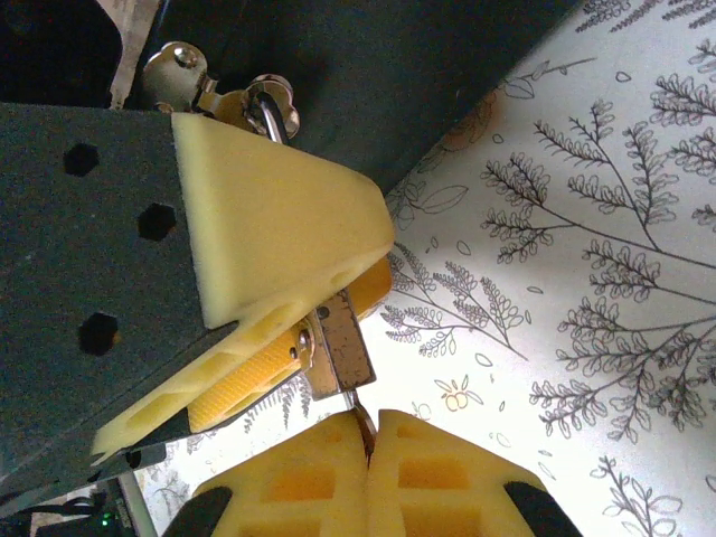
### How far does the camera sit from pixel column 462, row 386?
5.5 inches

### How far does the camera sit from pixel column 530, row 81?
5.3 inches

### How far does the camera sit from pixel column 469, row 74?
5.1 inches

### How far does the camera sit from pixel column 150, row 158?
2.6 inches

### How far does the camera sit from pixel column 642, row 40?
4.4 inches

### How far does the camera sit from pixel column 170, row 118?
2.6 inches

